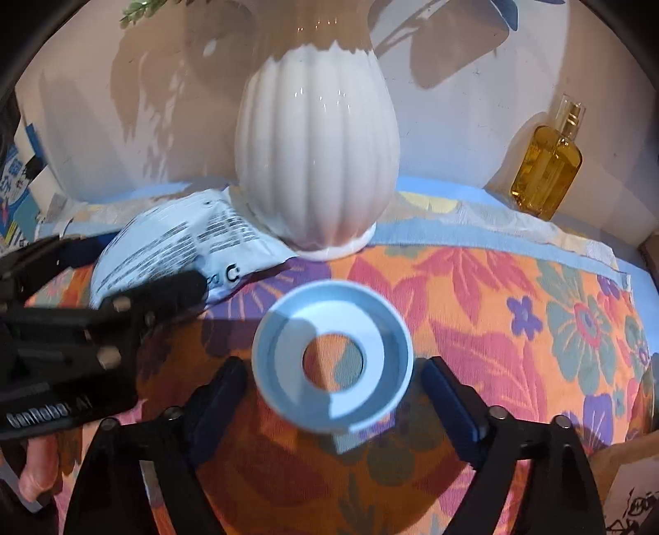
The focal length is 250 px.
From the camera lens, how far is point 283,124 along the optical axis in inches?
2.97

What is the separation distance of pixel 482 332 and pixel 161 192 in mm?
317

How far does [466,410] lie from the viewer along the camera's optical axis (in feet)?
0.232

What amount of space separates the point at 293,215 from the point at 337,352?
0.063 m

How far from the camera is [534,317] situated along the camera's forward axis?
0.114m

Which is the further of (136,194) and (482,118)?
(136,194)

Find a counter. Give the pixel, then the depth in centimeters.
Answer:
[515, 288], 12.5 centimeters

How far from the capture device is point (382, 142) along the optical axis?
0.086m

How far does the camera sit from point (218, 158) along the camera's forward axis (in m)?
0.204

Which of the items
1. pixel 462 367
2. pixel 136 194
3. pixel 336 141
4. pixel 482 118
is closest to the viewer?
pixel 336 141

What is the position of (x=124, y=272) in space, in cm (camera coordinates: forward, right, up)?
(8.3, -9.0, 0.8)

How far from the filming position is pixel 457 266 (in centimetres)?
13.7

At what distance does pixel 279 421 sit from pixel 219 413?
0.093ft

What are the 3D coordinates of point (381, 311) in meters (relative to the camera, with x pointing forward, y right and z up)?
(0.110, 0.021, -0.009)

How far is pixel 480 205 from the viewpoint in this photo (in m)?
0.191

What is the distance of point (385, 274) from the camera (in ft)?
0.446

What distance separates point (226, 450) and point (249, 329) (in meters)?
0.061

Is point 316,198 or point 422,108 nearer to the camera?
point 316,198
